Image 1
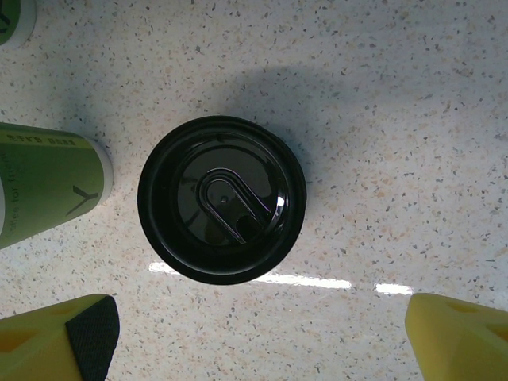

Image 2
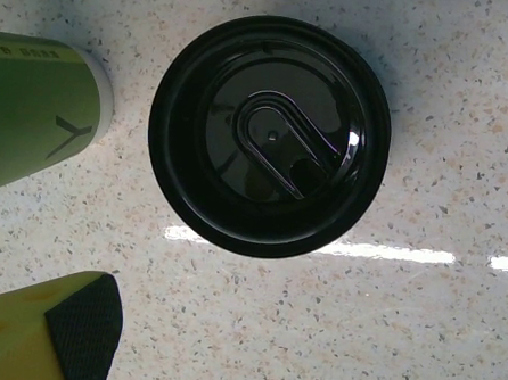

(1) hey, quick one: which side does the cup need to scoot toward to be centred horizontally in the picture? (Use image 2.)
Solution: Right.
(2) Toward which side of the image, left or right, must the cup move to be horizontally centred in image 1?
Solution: Right.
